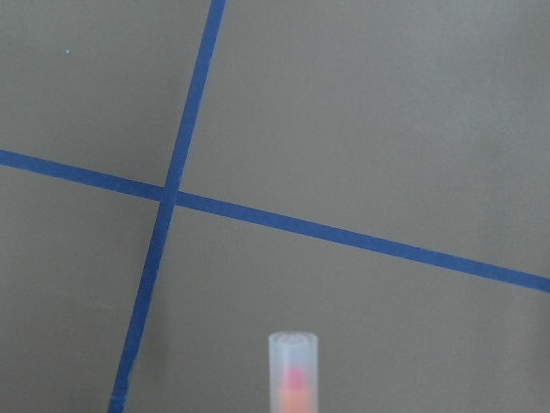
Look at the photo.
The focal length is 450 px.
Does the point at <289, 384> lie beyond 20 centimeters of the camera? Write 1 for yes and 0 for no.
0

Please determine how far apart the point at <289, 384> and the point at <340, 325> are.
roughly 17.0 centimeters

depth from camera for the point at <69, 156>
roughly 30.8 centimeters

